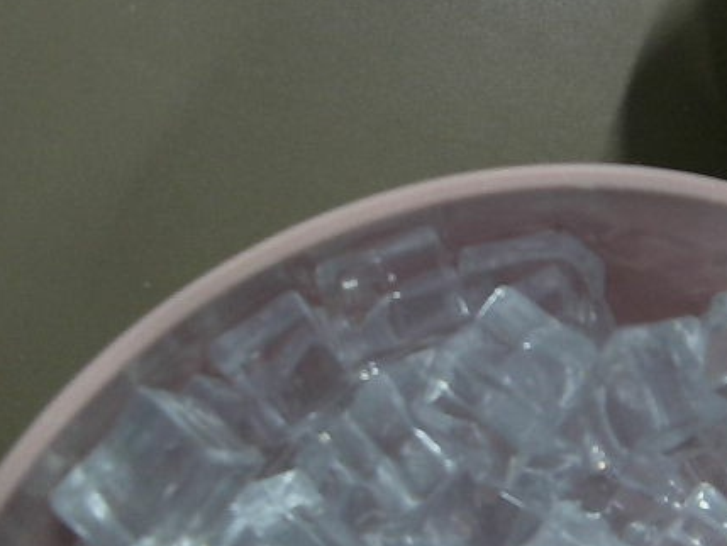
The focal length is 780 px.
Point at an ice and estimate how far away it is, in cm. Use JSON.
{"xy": [168, 465], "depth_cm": 15.5}
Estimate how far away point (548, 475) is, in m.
0.161
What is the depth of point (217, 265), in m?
0.204
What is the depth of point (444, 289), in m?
0.175
